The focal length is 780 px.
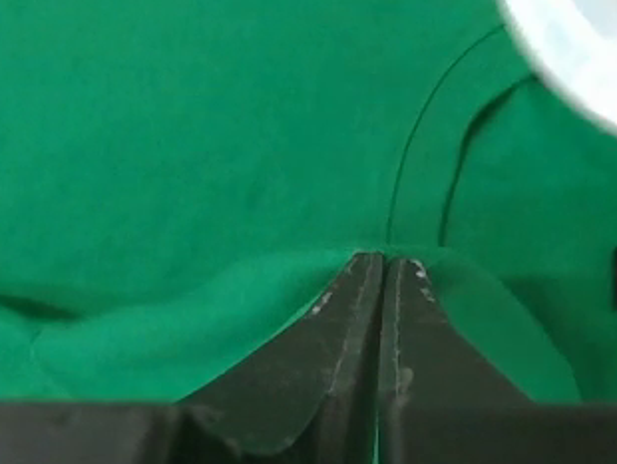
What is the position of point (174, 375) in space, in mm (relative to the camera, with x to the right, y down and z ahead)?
(-47, 51, 292)

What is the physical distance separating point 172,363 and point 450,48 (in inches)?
5.88

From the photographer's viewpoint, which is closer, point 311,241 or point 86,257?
point 311,241

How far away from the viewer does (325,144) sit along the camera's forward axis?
0.869ft

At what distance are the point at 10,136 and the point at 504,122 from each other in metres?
0.23

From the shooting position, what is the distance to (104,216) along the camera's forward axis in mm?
327

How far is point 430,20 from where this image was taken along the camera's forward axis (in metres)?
0.24

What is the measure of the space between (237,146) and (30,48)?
11.9 centimetres

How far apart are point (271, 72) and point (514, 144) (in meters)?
0.09

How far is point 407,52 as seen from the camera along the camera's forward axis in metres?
0.24

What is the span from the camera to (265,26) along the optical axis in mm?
273

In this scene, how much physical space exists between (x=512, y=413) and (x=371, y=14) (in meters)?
0.23

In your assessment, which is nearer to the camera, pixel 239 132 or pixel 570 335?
pixel 570 335

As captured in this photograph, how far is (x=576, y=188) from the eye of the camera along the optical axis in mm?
218

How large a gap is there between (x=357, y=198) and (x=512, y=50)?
0.07 m

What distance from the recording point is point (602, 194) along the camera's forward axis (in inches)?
8.45

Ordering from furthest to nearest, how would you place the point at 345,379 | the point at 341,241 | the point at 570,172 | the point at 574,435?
the point at 341,241 > the point at 570,172 > the point at 345,379 > the point at 574,435

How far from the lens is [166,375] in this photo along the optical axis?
0.965 feet

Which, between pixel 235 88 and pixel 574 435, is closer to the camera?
pixel 574 435

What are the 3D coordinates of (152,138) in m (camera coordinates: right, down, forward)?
(-0.059, -0.036, 0.310)

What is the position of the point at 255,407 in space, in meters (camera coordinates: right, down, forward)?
(-0.005, 0.018, 0.082)

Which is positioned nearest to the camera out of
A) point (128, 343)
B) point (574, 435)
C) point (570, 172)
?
point (574, 435)

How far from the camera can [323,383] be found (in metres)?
0.09
